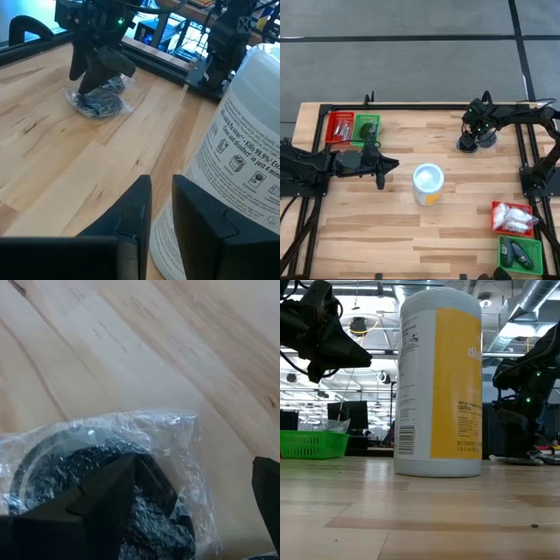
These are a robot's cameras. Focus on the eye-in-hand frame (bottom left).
fingertip-to-toiletry packet seen at (x=68, y=463) lateral offset (cm): 6 to the left
